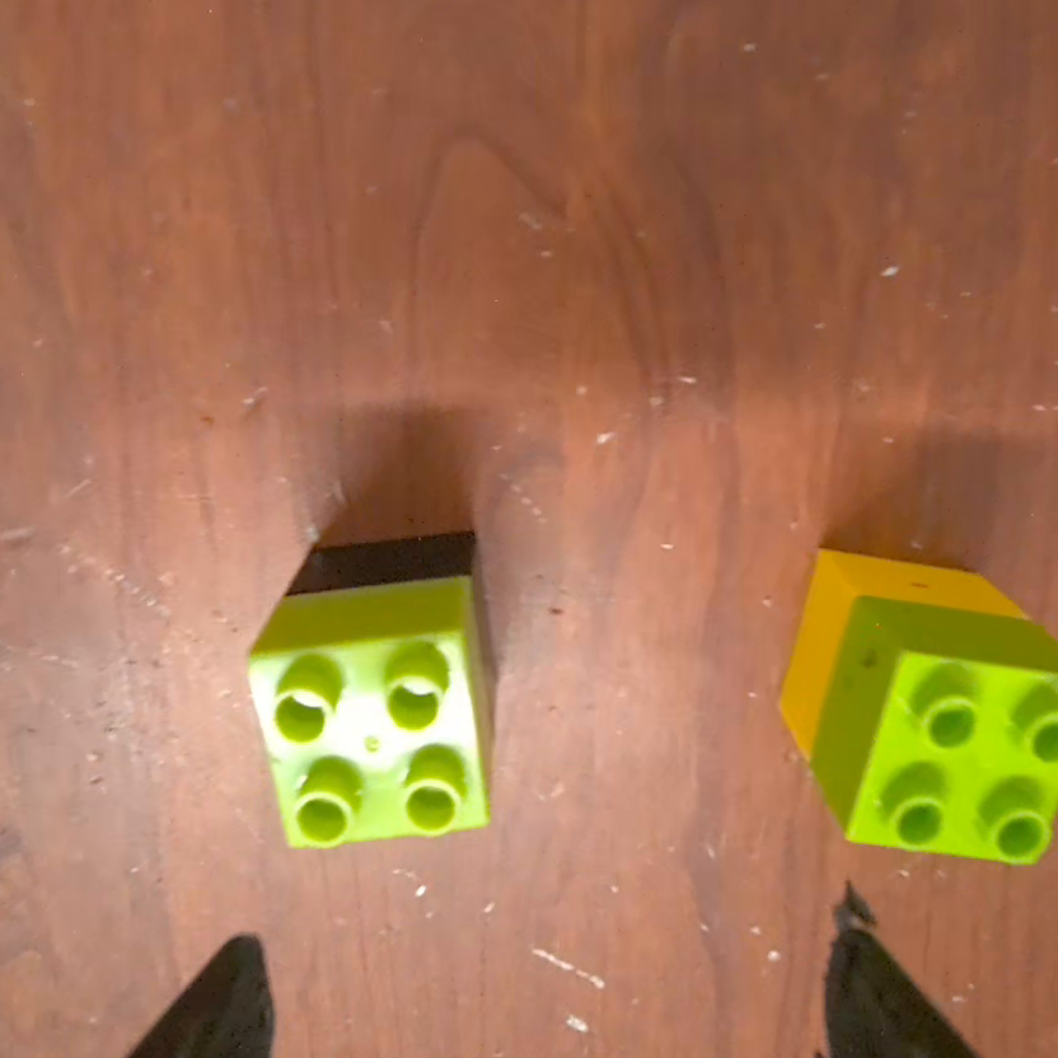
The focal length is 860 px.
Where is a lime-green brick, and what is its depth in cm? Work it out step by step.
Pixel: (363, 659)
Edges: (262, 727), (489, 699)
Span in pixels = sqrt((489 - 262)**2 + (727 - 699)**2) = 229 px
Physical span ~ 3.2 cm
Distance = focal length * physical span / span in pixels = 860 * 3.2 / 229 = 12.0 cm
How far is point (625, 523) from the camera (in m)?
0.157
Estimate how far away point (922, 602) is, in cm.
14.3
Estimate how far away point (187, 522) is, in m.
0.154
